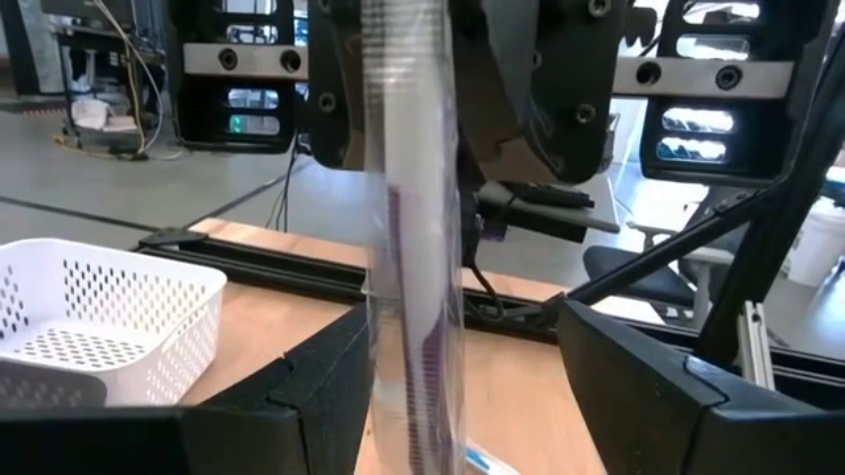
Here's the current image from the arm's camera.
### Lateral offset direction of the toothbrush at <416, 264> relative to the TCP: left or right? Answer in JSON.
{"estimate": "left"}

